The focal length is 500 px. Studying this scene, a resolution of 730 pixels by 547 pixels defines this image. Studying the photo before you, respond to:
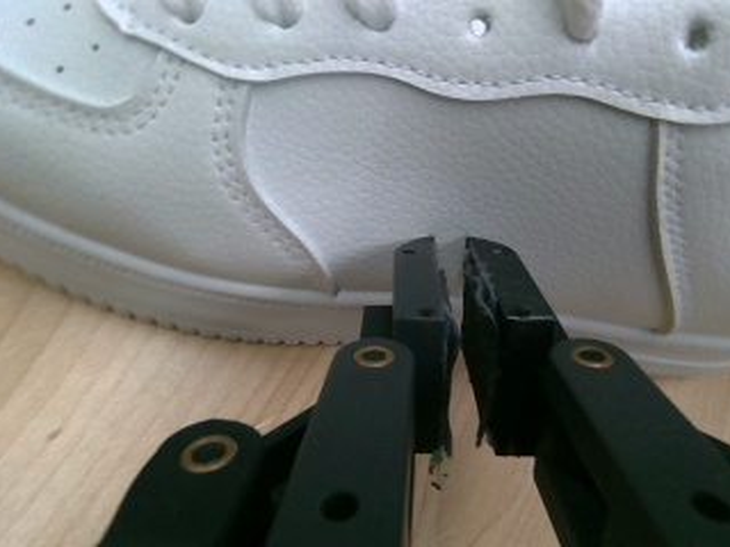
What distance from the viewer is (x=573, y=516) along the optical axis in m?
0.07

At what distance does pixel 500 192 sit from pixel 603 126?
0.085 feet

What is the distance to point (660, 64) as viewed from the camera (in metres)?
0.08

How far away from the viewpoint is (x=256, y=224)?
0.11 metres

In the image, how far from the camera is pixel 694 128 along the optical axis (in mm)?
85

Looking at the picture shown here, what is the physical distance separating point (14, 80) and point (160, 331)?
0.204 feet

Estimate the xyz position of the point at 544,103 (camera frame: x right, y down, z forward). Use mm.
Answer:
(36, -34, 97)

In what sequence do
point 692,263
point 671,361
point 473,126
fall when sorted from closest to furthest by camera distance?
1. point 473,126
2. point 692,263
3. point 671,361

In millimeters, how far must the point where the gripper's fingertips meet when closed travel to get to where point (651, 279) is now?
56

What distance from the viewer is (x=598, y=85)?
0.08 metres

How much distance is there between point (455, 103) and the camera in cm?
8.8

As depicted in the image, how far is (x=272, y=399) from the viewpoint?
129 millimetres

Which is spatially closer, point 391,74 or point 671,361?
point 391,74

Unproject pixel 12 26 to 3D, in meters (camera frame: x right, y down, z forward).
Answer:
(-0.069, -0.049, 0.103)

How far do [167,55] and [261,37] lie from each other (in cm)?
1.9

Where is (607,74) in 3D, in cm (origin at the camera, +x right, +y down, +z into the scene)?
(4.2, -3.5, 8.3)

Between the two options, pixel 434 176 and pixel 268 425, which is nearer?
pixel 434 176

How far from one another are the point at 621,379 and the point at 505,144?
0.174ft

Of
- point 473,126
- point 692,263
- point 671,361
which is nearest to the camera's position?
point 473,126

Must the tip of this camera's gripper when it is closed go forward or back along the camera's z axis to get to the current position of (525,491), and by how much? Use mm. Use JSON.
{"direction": "forward", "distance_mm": 23}

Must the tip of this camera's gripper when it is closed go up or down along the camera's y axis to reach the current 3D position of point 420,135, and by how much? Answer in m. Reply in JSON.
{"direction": "up", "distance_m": 0.031}

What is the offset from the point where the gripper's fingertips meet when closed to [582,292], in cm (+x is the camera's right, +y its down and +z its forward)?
(3.3, 0.3, 0.2)

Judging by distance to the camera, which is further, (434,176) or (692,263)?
(692,263)

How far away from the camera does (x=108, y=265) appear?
0.389ft

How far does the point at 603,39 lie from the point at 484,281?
0.05 m

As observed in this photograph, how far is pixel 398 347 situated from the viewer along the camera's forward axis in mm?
75

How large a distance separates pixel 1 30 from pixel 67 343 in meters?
0.07
